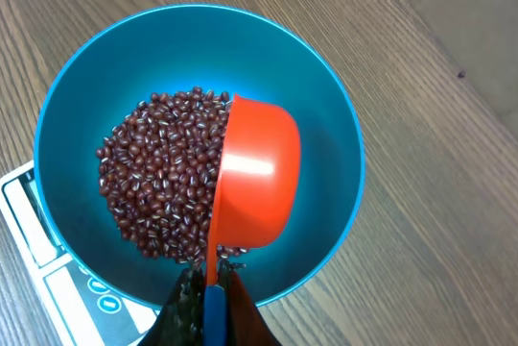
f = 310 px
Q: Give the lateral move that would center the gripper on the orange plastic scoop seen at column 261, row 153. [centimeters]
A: 1.5 centimeters right, roughly.
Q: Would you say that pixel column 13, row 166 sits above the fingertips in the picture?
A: Yes.
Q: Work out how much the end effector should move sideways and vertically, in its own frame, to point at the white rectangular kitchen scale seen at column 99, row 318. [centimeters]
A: Shift 8.0 centimeters left and 10.3 centimeters down.
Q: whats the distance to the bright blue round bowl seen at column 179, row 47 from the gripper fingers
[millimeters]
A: The gap is 159 millimeters.
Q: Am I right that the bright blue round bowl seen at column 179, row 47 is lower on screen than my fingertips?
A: No.
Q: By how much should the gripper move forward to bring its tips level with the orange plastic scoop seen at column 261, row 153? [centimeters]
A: Looks like 3.2 centimeters.
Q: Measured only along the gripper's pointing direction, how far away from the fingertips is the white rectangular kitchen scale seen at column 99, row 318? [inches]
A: 2.9 inches in the pointing direction.
